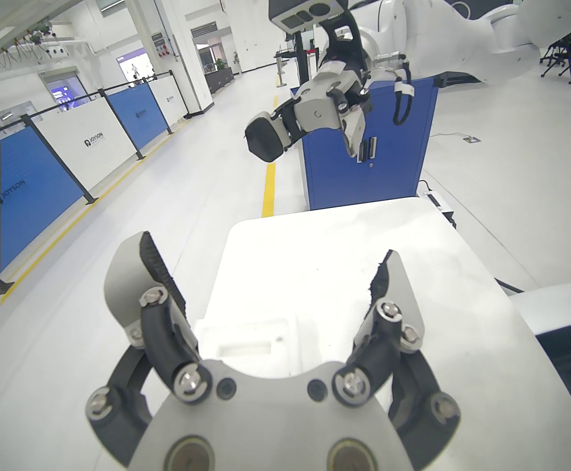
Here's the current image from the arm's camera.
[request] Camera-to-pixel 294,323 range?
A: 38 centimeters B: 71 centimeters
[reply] A
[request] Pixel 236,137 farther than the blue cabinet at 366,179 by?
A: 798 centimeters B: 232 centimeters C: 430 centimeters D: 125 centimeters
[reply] B
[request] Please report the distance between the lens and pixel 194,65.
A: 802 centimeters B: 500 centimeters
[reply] B
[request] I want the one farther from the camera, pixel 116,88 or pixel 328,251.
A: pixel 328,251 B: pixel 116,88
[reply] B
